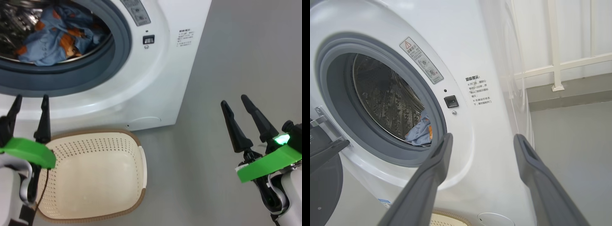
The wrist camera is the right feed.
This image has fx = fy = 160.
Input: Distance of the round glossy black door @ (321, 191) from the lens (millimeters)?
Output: 427 mm
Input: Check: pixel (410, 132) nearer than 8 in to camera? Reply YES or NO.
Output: NO
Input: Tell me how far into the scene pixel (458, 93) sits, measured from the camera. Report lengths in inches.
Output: 9.7 in
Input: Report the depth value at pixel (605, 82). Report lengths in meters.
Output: 0.712 m
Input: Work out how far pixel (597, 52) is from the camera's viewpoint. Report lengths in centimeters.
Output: 67.5 cm
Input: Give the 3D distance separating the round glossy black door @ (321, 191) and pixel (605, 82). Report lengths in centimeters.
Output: 122.2 cm
